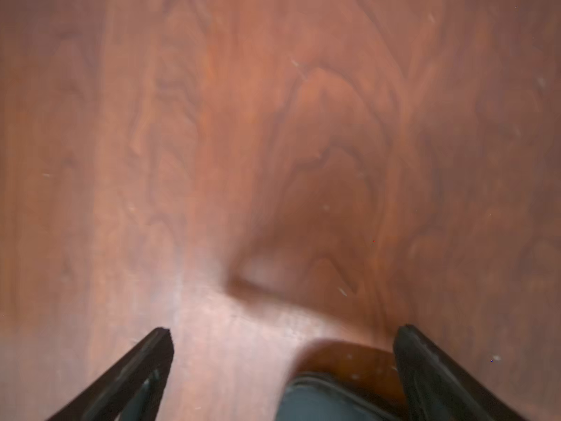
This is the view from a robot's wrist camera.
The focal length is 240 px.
Depth-wise, of the point at (x=509, y=247) and the point at (x=141, y=195), the nearer is the point at (x=509, y=247).
The distance of the point at (x=287, y=24) from the point at (x=400, y=289) is about 0.114 m.
The scene depth at the point at (x=377, y=385) is 0.107 m.
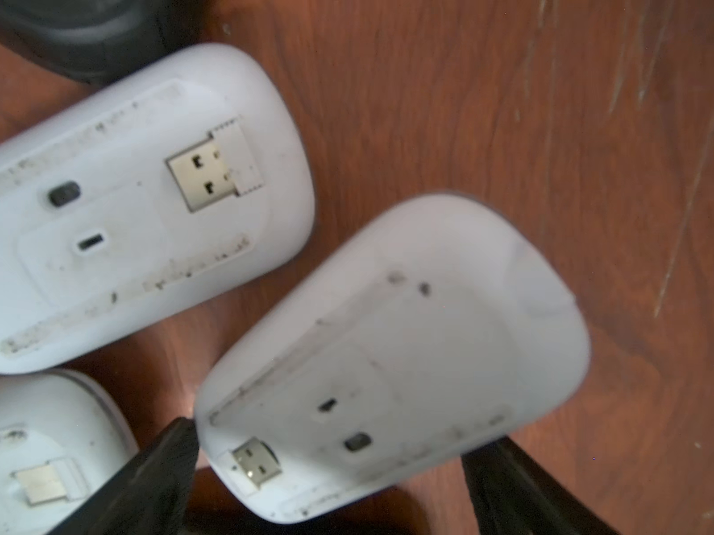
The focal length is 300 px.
The distance of the point at (x=199, y=183) from the point at (x=387, y=89) is about 0.060 m.
The scene depth at the point at (x=581, y=293) is 0.110 m.
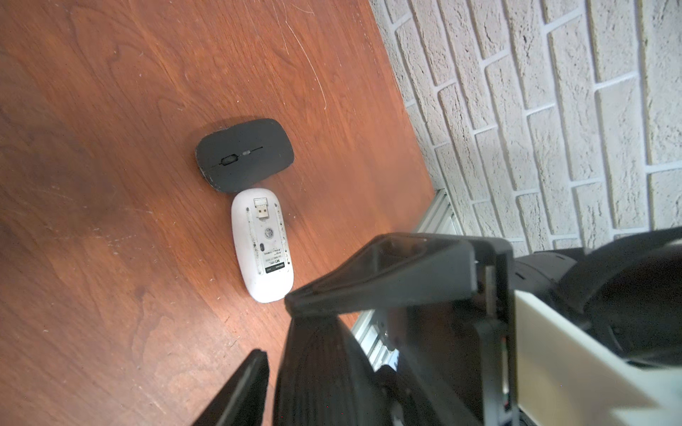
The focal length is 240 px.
The distance of the point at (x=530, y=35) from the point at (x=311, y=113) is about 0.400 m.
The scene depth at the point at (x=530, y=35) is 0.406 m.
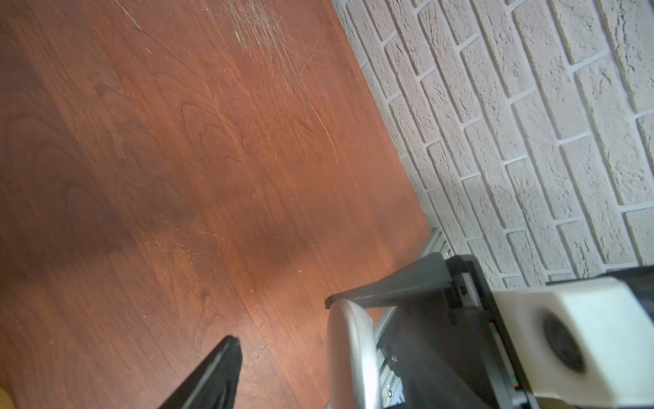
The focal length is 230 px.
The distance of the point at (x=154, y=262) from the point at (x=169, y=114) is about 0.160 m.
The scene depth at the point at (x=169, y=114) is 0.270 m.
